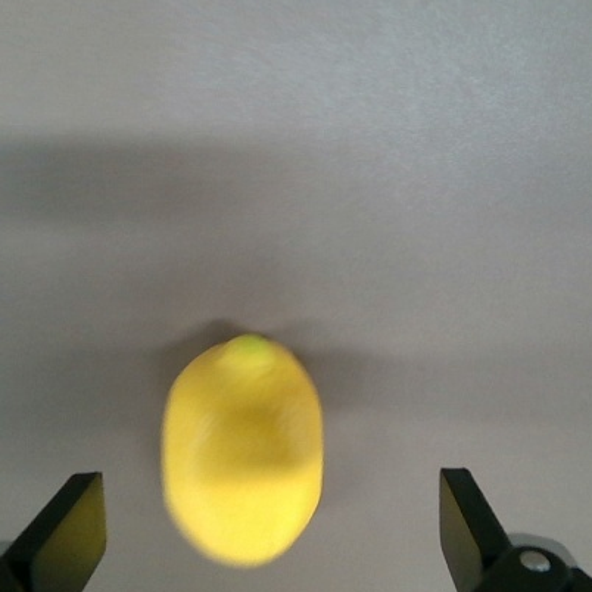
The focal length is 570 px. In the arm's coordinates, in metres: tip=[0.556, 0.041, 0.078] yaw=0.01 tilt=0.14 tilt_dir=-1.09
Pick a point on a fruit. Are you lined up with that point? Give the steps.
Fruit: at (271, 514)
Going straight down, the gripper lands at: (271, 415)
Offset right in the picture ≈ 0.000 m
Offset up in the picture ≈ -0.036 m
Picture right, in the arm's axes = (cos(yaw), sin(yaw)) = (cos(0.01), sin(0.01)) = (1.000, 0.010)
Picture up, in the arm's axes = (-sin(yaw), cos(yaw)) = (-0.010, 1.000)
Move = offset right × picture right + offset up × picture up = 0.000 × (1.000, 0.010) + (-0.036) × (-0.010, 1.000) = (0.000, -0.036) m
Goal = tip + move = (0.556, 0.041) + (0.000, -0.036) = (0.556, 0.005) m
Length of the move = √(0.000² + (-0.036)²) = 0.036 m
Lined up (within 0.02 m)? 0.036 ≥ 0.02, so no
